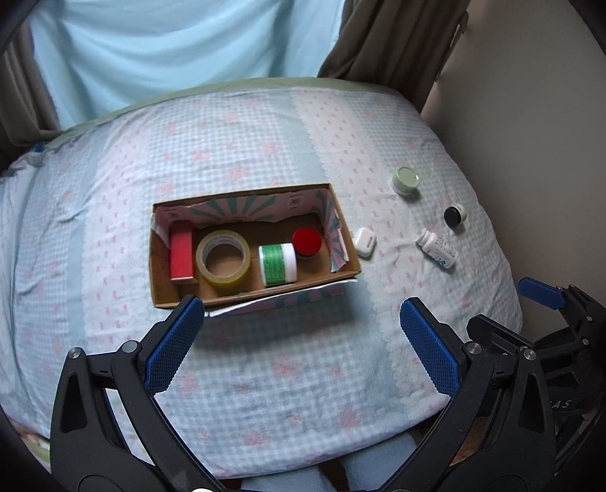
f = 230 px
How much extra distance from the camera does pixel (x=352, y=56) have compared with pixel (x=119, y=148)? I need it in centimeters. Round it. Number only. 20
Quick one: depth of pixel (x=189, y=242)? I need it in centimeters. Round it. Number only. 36
Depth ordering question: pixel (x=384, y=294) in front of pixel (x=152, y=351) relative to the camera? no
At what distance from the camera does pixel (x=222, y=196) appear? I need it in centimeters. Round it. Number only. 35
Roughly how far is pixel (x=352, y=56) from pixel (x=222, y=196) in the actual scene? I need it in centimeters. Round it. Number only. 72
